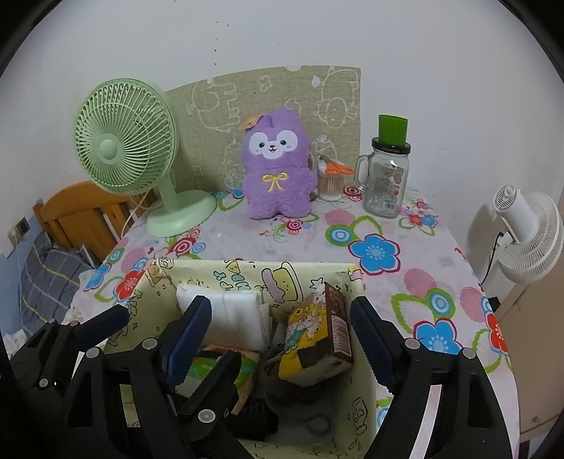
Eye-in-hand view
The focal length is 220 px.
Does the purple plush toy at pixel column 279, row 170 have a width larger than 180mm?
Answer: No
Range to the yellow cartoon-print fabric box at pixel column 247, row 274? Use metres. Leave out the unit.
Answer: 0.185
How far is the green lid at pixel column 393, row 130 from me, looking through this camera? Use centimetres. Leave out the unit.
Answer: 28.7
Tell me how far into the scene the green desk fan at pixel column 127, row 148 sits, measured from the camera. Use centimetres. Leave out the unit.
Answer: 24.7
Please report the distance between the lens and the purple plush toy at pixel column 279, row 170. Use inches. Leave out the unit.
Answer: 14.5
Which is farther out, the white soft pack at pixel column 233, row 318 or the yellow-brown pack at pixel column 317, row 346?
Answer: white soft pack
